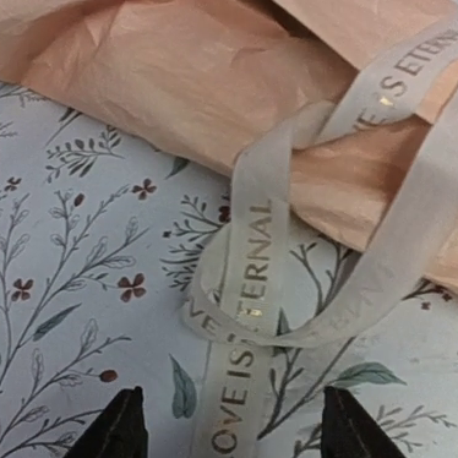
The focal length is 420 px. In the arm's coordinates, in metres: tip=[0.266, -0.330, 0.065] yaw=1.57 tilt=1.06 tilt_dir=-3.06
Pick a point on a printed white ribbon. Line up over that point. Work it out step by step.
Printed white ribbon: pixel (240, 271)
Spot straight below the gripper: (255, 425)
Gap right in the picture ~ -0.004 m
Gap up in the picture ~ 0.060 m
Picture right, in the arm's axes = (cos(yaw), sin(yaw)) = (cos(1.57), sin(1.57)) = (0.001, 1.000)
Picture up, in the arm's axes = (-sin(yaw), cos(yaw)) = (-1.000, 0.001)
Move = gap right * picture right + gap up * picture up = -0.004 * (0.001, 1.000) + 0.060 * (-1.000, 0.001) = (-0.060, -0.004) m
Goal = tip + move = (0.266, -0.330) + (-0.060, -0.004) = (0.206, -0.334) m
Length of the move = sqrt((-0.060)**2 + (-0.004)**2) = 0.060 m
Already lined up (within 0.02 m)? 0.060 >= 0.02, so no
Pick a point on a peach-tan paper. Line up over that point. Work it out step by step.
Peach-tan paper: pixel (112, 14)
Spot straight below the gripper: (255, 425)
Gap right in the picture ~ -0.071 m
Gap up in the picture ~ 0.198 m
Picture right, in the arm's axes = (cos(yaw), sin(yaw)) = (cos(1.57), sin(1.57)) = (0.001, 1.000)
Picture up, in the arm's axes = (-sin(yaw), cos(yaw)) = (-1.000, 0.001)
Move = gap right * picture right + gap up * picture up = -0.071 * (0.001, 1.000) + 0.198 * (-1.000, 0.001) = (-0.198, -0.071) m
Goal = tip + move = (0.266, -0.330) + (-0.198, -0.071) = (0.068, -0.401) m
Length of the move = sqrt((-0.198)**2 + (-0.071)**2) = 0.210 m
Already lined up (within 0.02 m)? 0.210 >= 0.02, so no
